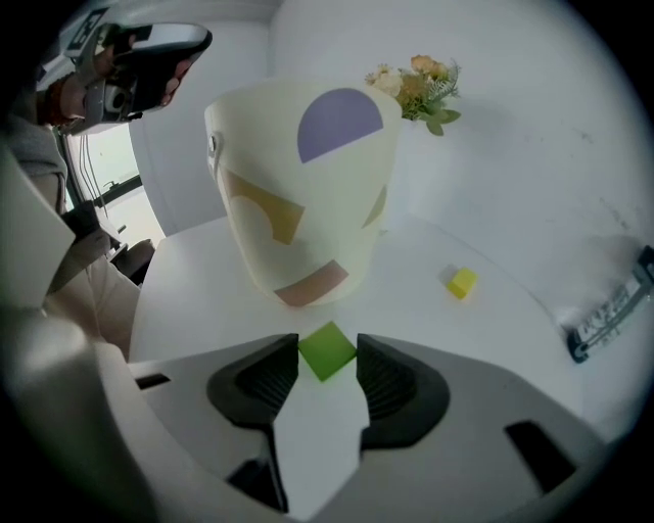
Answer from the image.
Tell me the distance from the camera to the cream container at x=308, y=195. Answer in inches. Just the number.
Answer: 3.5
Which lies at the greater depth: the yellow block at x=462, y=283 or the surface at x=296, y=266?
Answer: yellow block at x=462, y=283
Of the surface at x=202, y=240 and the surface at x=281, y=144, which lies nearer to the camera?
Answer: surface at x=281, y=144
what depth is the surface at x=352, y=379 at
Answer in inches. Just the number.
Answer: 4.5
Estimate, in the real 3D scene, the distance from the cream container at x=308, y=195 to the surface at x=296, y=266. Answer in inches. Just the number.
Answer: 2.4
